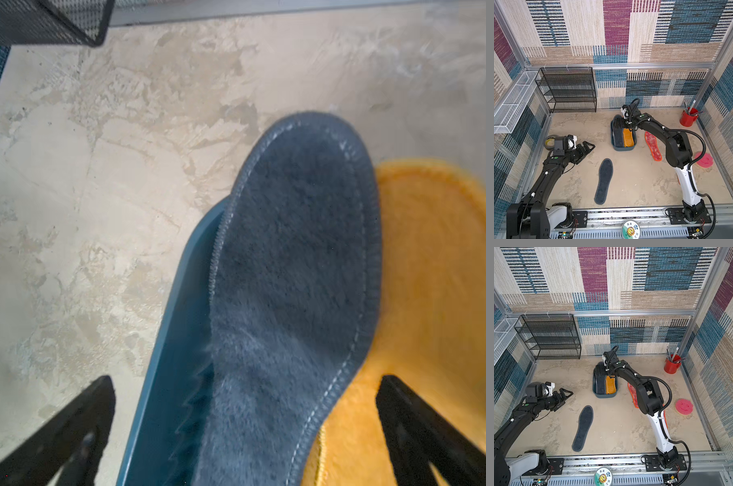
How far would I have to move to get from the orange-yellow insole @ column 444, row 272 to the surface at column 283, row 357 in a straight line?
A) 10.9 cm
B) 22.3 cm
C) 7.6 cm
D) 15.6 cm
C)
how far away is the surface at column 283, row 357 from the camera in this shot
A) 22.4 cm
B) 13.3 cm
B)
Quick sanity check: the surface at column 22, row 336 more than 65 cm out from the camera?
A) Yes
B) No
B)
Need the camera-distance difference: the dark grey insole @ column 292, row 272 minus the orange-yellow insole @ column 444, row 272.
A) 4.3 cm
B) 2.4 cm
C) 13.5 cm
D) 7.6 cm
B)
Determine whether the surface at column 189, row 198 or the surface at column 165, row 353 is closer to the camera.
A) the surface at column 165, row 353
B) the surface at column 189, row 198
A)
